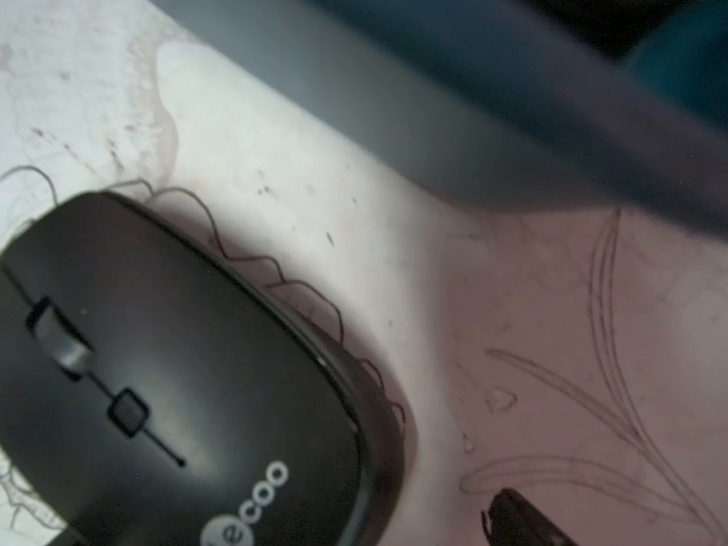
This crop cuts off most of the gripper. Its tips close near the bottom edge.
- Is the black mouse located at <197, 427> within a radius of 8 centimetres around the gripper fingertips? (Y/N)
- Y
